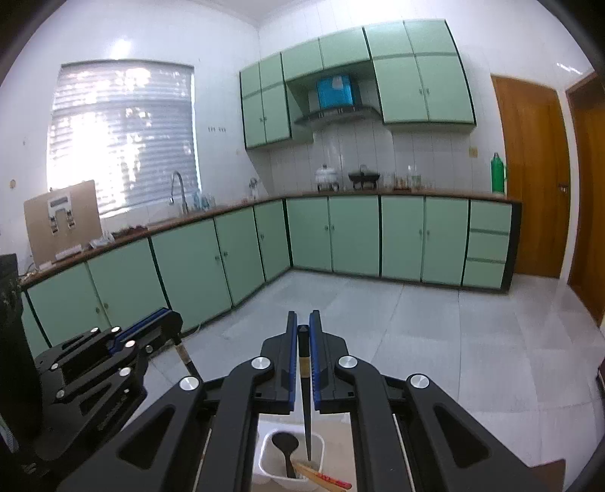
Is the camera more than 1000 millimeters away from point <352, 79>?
yes
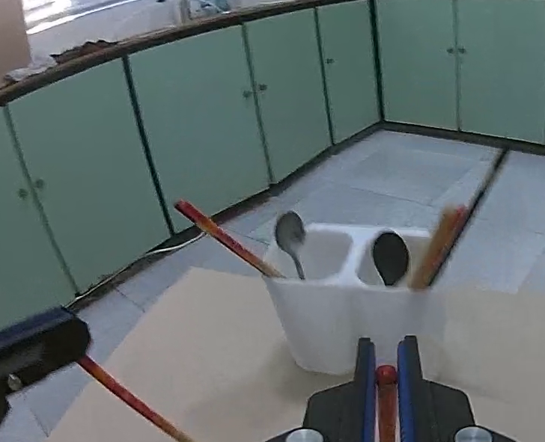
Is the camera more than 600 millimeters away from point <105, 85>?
yes
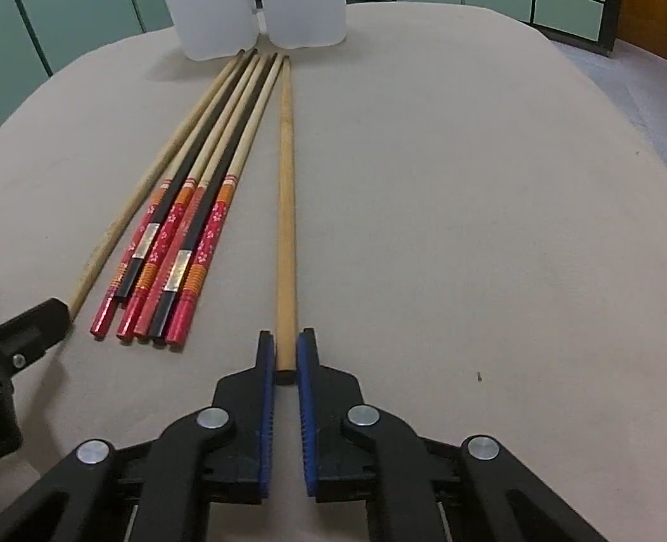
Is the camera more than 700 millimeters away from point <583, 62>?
yes
